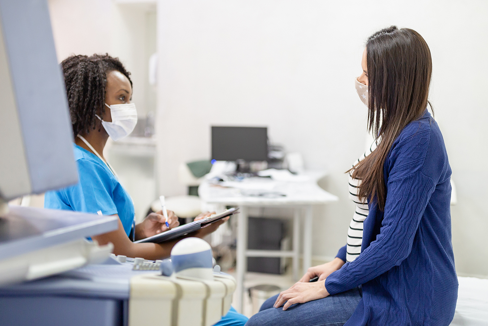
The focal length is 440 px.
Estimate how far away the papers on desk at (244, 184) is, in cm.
293.6
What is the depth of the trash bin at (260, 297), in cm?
283.4
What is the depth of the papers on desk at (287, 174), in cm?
328.9
